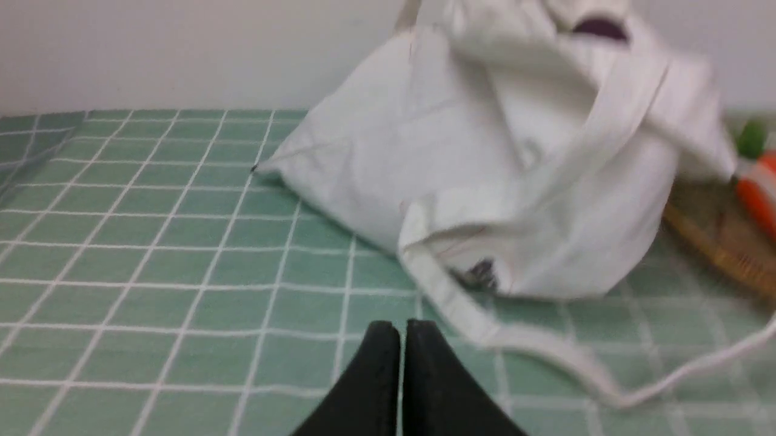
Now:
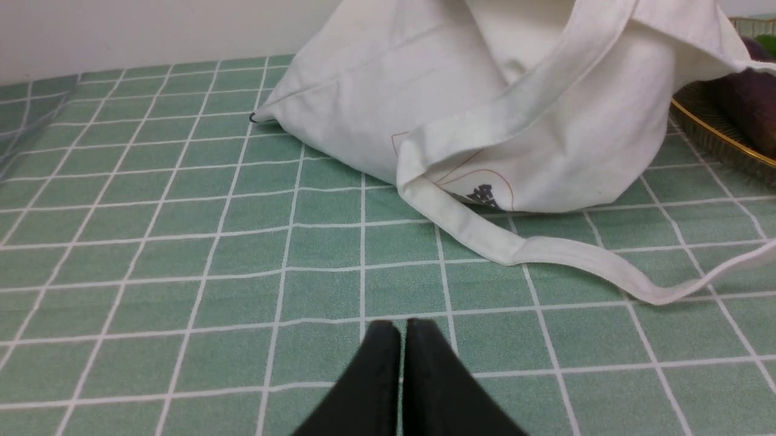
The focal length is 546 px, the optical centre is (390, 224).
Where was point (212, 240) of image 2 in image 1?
[196, 292]
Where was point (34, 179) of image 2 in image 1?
[28, 212]
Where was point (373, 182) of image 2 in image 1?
[364, 248]
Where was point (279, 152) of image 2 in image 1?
[275, 208]
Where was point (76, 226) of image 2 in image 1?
[62, 265]
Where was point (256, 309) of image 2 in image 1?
[229, 370]
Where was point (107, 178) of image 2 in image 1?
[101, 219]
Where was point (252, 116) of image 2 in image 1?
[255, 169]
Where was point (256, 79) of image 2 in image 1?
[261, 132]
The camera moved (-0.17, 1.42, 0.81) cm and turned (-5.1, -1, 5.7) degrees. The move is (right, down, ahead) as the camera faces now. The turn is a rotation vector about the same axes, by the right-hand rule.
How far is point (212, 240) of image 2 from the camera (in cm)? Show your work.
Same point in image 1: (196, 292)
Lens distortion: small
Without the rotation = (196, 292) rotated by (5.1, 1, -5.7) degrees = (213, 261)
Disparity in y = 261 - 240 = 21 px
Pixels from centre = 261 - 224 = 37 px
Depth = (focal length × move down - pixels from centre × move ahead) / disparity = (546 × 1.42 - 37 × 0.81) / 21 = (775.32 - 29.97) / 21 = 745.35 / 21 = 35.5 cm
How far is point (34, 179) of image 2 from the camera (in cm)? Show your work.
Same point in image 1: (28, 212)
Lens distortion: small
Without the rotation = (28, 212) rotated by (5.1, 1, -5.7) degrees = (39, 199)
Disparity in y = 199 - 179 = 20 px
Pixels from centre = 199 - 224 = -25 px
Depth = (focal length × move down - pixels from centre × move ahead) / disparity = (546 × 1.42 - (-25) × 0.81) / 20 = (775.32 - (-20.25)) / 20 = 795.57 / 20 = 39.8 cm
